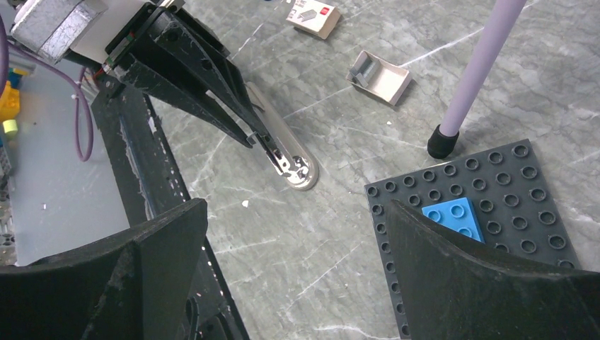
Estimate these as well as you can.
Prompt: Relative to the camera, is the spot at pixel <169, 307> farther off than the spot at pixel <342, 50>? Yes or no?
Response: No.

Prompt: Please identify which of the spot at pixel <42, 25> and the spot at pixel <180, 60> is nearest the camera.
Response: The spot at pixel <42, 25>.

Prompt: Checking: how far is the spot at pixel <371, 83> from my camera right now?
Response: About 29.5 centimeters.

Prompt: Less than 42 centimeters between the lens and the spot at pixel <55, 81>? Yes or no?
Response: No.

